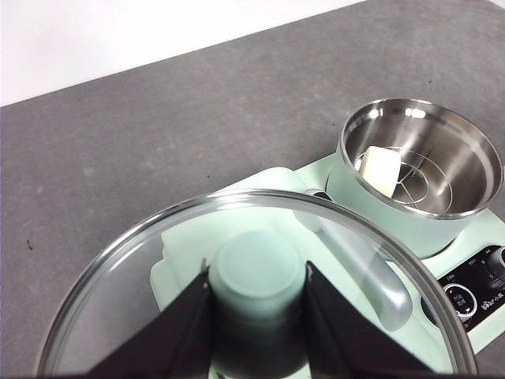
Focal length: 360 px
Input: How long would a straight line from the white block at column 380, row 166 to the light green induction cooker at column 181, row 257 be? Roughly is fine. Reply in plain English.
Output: It comes to 25 cm.
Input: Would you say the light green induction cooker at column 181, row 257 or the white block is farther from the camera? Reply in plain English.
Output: I'd go with the white block.
